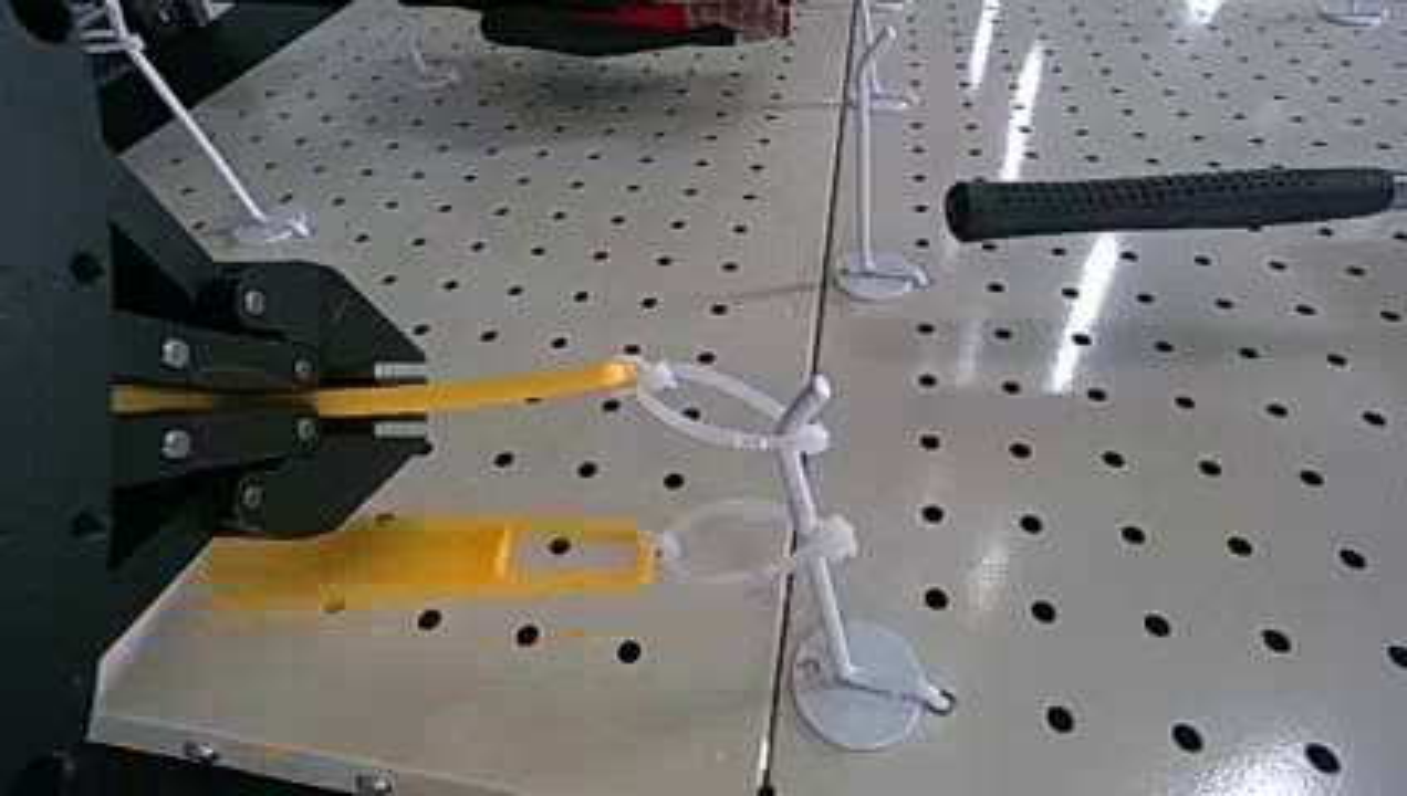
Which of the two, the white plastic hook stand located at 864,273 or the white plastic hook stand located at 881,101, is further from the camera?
white plastic hook stand located at 881,101

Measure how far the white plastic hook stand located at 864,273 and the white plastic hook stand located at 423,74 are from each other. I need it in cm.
34.7

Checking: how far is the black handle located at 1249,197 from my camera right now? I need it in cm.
22.9

